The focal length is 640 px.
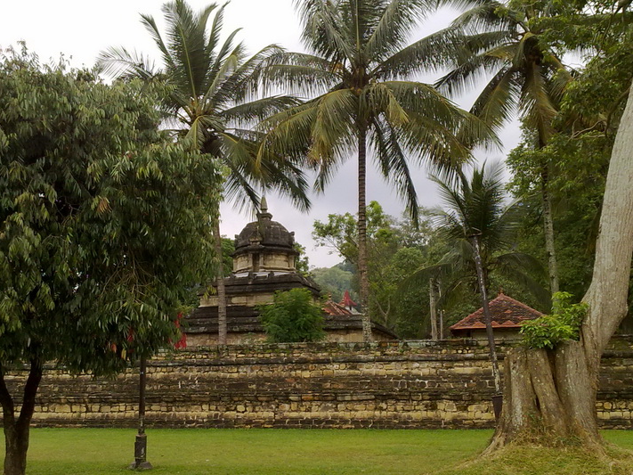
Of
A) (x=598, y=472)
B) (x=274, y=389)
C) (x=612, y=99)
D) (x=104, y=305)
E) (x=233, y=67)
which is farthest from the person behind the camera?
(x=233, y=67)

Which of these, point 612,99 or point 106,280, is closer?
point 106,280

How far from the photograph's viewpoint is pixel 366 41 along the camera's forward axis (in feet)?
55.3

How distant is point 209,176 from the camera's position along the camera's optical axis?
29.3ft

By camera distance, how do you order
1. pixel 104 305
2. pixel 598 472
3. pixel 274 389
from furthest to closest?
1. pixel 274 389
2. pixel 104 305
3. pixel 598 472

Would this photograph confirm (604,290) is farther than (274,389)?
No

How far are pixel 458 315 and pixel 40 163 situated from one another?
1161 inches

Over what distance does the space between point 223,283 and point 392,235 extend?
2636 cm

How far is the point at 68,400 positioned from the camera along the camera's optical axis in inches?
619

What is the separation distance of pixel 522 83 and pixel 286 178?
290 inches

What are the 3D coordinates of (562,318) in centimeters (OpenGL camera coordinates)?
(286, -94, -752)

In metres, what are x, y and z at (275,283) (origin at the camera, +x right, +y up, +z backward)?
(-1.65, -1.87, -25.82)

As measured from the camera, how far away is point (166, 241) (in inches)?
330

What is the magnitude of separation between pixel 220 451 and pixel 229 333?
39.9 ft

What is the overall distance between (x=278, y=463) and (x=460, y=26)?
12.4 metres

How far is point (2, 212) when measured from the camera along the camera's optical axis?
7.62 m

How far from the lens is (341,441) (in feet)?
40.5

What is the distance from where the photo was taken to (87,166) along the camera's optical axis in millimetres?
7982

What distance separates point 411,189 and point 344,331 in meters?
6.95

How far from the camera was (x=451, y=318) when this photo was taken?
3510 cm

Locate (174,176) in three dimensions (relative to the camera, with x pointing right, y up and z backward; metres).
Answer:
(-1.84, 0.80, -8.30)

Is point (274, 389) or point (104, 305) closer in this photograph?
point (104, 305)

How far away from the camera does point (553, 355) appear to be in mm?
7447
